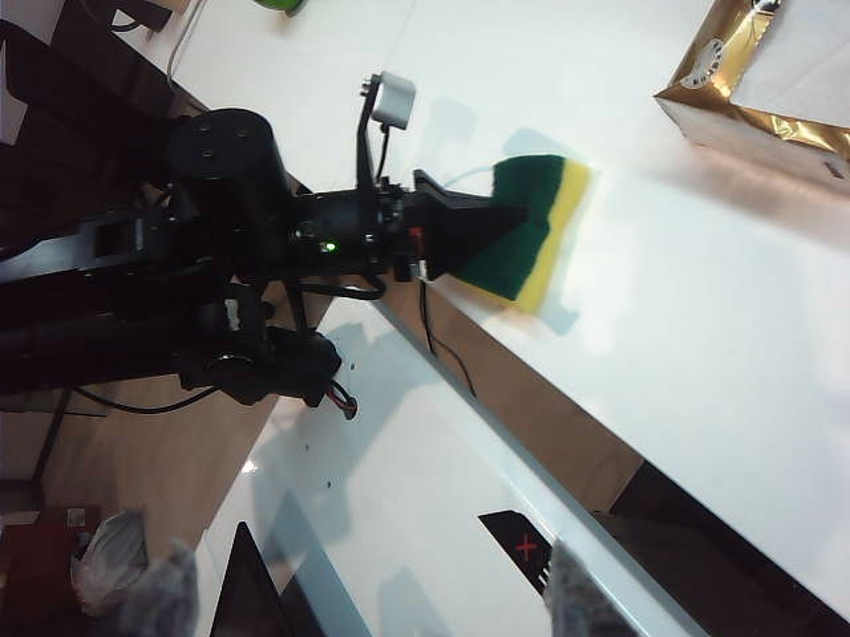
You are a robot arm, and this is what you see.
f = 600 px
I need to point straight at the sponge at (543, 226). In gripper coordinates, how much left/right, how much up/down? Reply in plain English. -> Aligning the claw with the sponge at (543, 226) in the gripper frame takes 7.8 cm right and 8.1 cm down.
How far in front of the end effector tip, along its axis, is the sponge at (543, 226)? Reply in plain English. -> Only counting the approach direction, the sponge at (543, 226) is forward of the fingertip plane by 32.3 cm.
